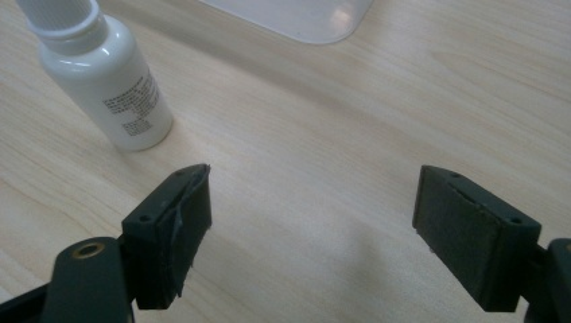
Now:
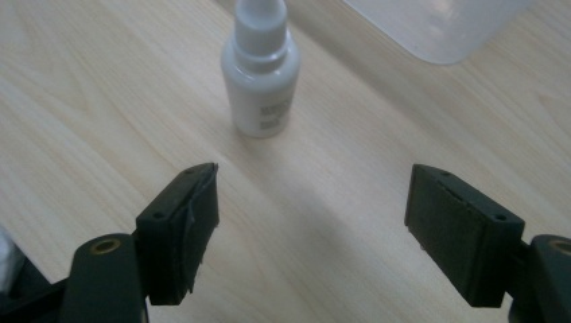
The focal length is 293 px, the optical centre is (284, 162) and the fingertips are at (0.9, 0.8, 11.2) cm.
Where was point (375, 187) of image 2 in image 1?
[279, 174]
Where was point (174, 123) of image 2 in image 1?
[41, 155]
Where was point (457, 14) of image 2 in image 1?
out of view
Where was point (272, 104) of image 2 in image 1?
[116, 94]
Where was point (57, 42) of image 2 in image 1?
out of view
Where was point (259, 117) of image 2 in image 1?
[115, 118]
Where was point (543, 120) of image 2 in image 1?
[441, 73]
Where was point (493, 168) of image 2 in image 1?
[404, 127]
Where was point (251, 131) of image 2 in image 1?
[126, 143]
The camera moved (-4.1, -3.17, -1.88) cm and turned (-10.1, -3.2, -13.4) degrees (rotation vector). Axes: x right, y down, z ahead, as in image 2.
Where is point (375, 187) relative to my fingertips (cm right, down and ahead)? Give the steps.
Match in image 1: (279, 174)
Lens distortion: small
With the camera's turn undone = (279, 174) rotated by (10.1, 3.2, 13.4) degrees = (299, 123)
Parallax in x = 299 - 375 = -76 px
Pixels from centre = 299 - 284 = 15 px
Depth = (focal length × move right - pixels from centre × move ahead) / parallax = (293 × (-4.1) - 15 × (-1.88)) / (-76) = (-1201.3 - (-28.2)) / (-76) = -1173.1 / (-76) = 15.4 cm
Right of the camera = (x - centre x) × depth / focal length = (375 - 284) × 15.4 / 293 = 4.8 cm
Down from the camera = (y - centre y) × depth / focal length = (187 - 162) × 15.4 / 293 = 1.3 cm
Offset = (right, down, depth) - fingertips = (4.8, 1.3, 15.4) - (0.9, 0.8, 11.2) = (3.9, 0.5, 4.2) cm
Between the fingers? no
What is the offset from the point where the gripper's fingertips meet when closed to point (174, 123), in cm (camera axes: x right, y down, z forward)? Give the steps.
Match in image 1: (41, 155)
Lens distortion: small
With the camera's turn undone = (41, 155) rotated by (10.1, 3.2, 13.4) degrees = (73, 50)
Parallax in x = 73 - 174 = -101 px
Pixels from centre = 73 - 284 = -211 px
Depth = (focal length × move right - pixels from centre × move ahead) / parallax = (293 × (-4.1) - (-211) × (-1.88)) / (-101) = (-1201.3 - 396.68) / (-101) = -1597.98 / (-101) = 15.8 cm
Right of the camera = (x - centre x) × depth / focal length = (174 - 284) × 15.8 / 293 = -5.9 cm
Down from the camera = (y - centre y) × depth / focal length = (123 - 162) × 15.8 / 293 = -2.1 cm
Offset = (right, down, depth) - fingertips = (-5.9, -2.1, 15.8) - (0.9, 0.8, 11.2) = (-6.8, -2.9, 4.6) cm
Between the fingers? no
